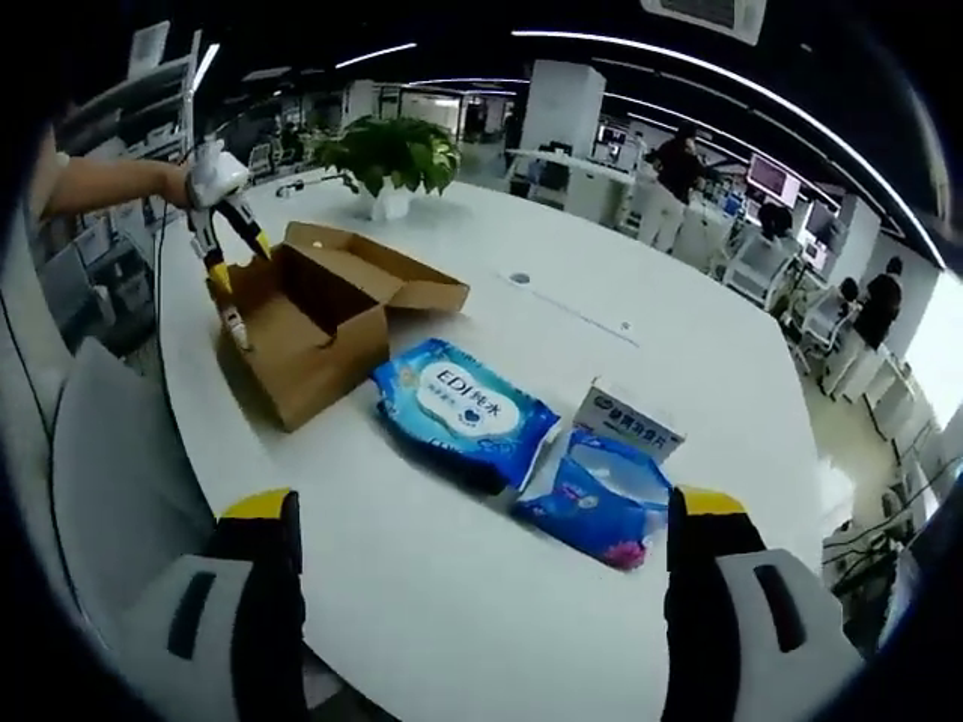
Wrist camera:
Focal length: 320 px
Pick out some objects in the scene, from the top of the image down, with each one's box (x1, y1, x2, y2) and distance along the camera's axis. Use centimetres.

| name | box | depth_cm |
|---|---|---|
| green potted plant | [314, 116, 460, 220] | 61.8 |
| computer monitor | [602, 126, 626, 144] | 438.1 |
| white office chair | [248, 143, 272, 177] | 357.8 |
| white desk | [506, 149, 635, 187] | 265.3 |
| white desk | [673, 197, 734, 272] | 211.4 |
| brown cardboard box | [229, 221, 469, 432] | 42.9 |
| blue wet wipes pack | [372, 338, 560, 495] | 28.6 |
| white small box | [573, 378, 685, 465] | 30.2 |
| blue wet wipes pack | [513, 429, 671, 570] | 21.6 |

